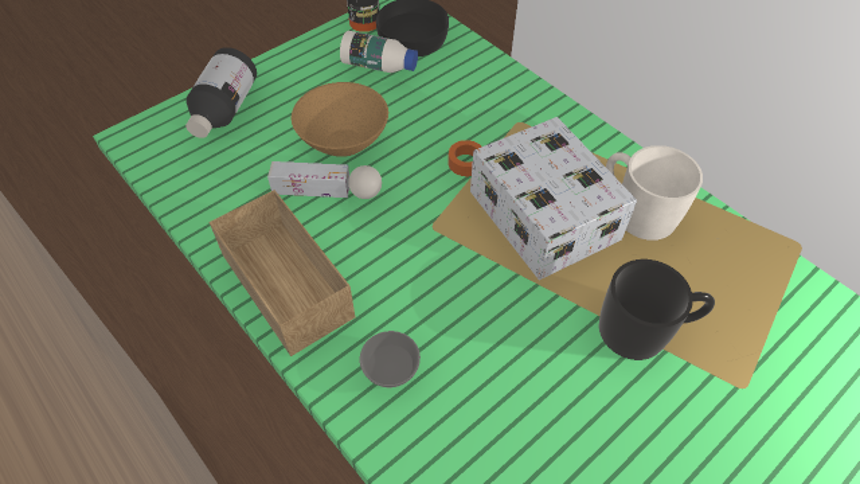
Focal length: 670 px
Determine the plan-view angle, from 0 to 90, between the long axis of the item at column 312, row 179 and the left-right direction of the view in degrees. 3°
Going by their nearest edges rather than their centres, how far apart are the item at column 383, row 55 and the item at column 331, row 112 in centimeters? 8.6 cm
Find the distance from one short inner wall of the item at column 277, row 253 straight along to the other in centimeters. 16.4 cm
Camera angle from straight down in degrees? 37°
